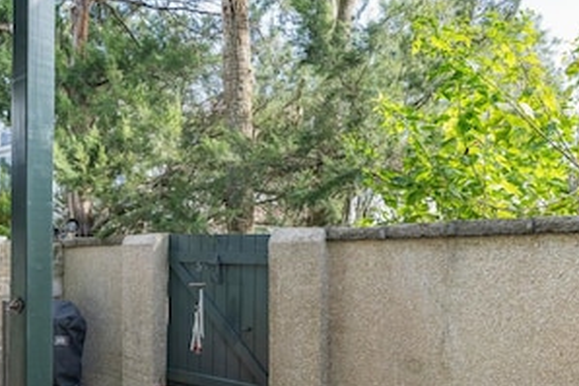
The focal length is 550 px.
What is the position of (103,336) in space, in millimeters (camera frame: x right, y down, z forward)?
(-1822, 1410, 5045)

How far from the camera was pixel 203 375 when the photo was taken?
440 centimetres

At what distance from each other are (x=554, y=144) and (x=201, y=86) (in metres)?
4.78

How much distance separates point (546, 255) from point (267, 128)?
3994 millimetres

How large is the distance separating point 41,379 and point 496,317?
2469 millimetres

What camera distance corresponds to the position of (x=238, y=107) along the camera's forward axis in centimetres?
645

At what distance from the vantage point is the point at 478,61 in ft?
14.4

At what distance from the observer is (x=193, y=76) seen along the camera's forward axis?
23.3 ft

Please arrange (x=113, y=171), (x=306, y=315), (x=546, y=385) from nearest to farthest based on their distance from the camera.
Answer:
(x=546, y=385), (x=306, y=315), (x=113, y=171)

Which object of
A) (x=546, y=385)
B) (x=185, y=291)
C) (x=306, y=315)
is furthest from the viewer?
(x=185, y=291)

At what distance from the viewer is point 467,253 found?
135 inches

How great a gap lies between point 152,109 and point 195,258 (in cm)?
192

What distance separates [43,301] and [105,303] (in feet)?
9.95

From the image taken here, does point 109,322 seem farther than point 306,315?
Yes

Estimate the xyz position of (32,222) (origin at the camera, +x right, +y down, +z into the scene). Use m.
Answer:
(-1.10, 0.12, 2.18)

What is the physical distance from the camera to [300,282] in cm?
386

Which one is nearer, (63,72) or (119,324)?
(119,324)

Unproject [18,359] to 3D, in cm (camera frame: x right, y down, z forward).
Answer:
(-117, 72, 215)

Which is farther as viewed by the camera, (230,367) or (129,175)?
(129,175)

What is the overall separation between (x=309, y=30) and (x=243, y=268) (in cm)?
313

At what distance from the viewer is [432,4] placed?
24.5 feet

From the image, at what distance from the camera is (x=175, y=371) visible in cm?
457

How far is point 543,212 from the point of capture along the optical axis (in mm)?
4621
